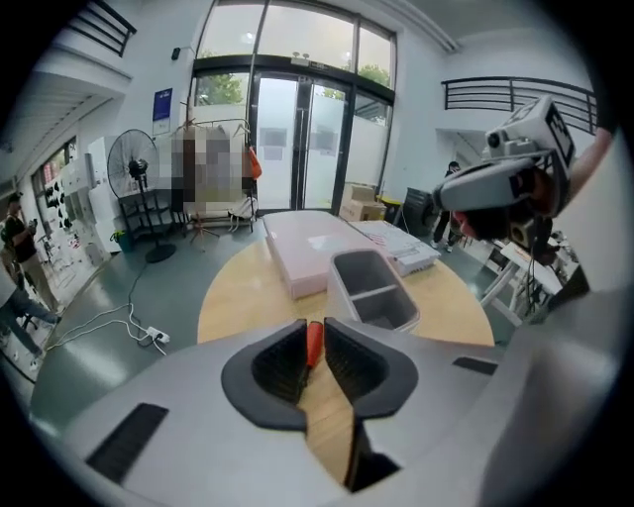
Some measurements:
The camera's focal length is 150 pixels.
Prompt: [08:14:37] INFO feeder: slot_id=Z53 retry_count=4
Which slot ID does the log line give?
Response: Slot ID Z53

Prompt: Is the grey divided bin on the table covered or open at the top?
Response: It is open at the top.

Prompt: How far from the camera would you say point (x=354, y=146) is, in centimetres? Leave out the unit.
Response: 236.9

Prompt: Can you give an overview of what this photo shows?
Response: A wide-angle view looks past a gripper's dark jaws at a wooden table holding a pink box, a grey bin and other items. Behind it is a bright, high-ceilinged room with tall glass doors, a standing fan and a clothes rack. A few people are around the edges, and another handheld gripper device is held up on the right.

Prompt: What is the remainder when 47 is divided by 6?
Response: The remainder is 5.

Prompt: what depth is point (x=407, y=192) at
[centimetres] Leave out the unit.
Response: 252.3

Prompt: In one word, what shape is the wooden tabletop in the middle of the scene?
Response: Round

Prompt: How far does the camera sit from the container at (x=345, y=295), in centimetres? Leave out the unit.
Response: 16.1

